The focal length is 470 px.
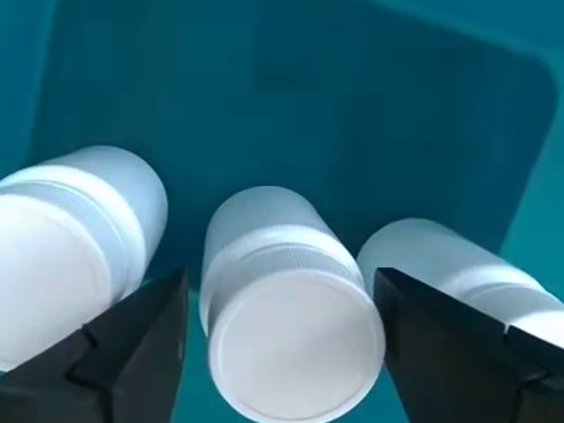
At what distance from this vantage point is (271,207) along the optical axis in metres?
0.132

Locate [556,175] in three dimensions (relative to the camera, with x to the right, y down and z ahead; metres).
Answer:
(0.096, -0.013, 0.172)

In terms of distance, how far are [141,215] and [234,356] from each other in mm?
44

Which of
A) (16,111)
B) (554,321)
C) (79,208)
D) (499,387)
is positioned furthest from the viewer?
(16,111)

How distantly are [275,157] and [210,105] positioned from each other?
27 mm

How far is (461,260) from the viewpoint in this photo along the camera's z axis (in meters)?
0.131

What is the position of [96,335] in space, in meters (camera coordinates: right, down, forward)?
(-0.028, 0.019, 0.069)

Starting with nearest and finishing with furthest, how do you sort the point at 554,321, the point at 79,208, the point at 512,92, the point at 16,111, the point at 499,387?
the point at 499,387
the point at 79,208
the point at 554,321
the point at 16,111
the point at 512,92

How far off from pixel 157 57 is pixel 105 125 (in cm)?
2.7

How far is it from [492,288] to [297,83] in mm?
83

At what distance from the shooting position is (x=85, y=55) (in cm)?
14.2

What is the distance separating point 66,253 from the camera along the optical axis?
83mm

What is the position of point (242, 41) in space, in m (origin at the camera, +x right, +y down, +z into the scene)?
(-0.013, -0.054, 0.148)

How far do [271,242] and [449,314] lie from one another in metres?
0.041

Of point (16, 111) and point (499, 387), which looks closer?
point (499, 387)

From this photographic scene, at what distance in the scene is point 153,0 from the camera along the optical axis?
141mm

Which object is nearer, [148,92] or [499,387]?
[499,387]

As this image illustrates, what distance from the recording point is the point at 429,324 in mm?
83

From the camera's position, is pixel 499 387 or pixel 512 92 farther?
pixel 512 92

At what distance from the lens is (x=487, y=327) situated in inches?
3.02

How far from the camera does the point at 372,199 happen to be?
6.54 inches

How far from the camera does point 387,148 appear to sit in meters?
0.163
